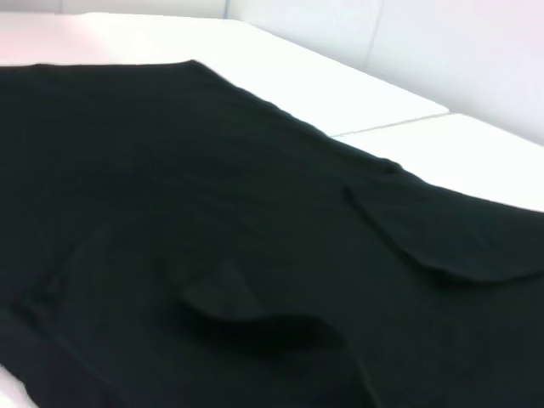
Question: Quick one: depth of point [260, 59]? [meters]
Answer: 0.943 meters

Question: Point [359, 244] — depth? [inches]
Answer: 17.3 inches

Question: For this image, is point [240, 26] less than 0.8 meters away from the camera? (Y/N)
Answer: N

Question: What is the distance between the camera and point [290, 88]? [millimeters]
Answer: 821 millimeters

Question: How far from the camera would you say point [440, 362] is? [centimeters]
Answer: 33.9 centimeters

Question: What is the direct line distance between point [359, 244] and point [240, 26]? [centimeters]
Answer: 85.7 centimeters

